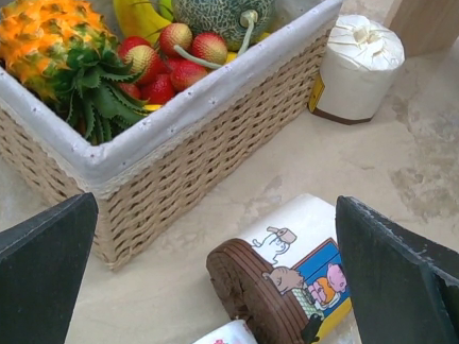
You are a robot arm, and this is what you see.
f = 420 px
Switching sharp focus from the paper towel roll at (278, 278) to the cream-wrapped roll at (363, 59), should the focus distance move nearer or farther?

farther

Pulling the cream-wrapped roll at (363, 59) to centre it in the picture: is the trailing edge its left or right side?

right

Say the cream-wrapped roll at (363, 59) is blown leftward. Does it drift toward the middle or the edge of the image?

the middle

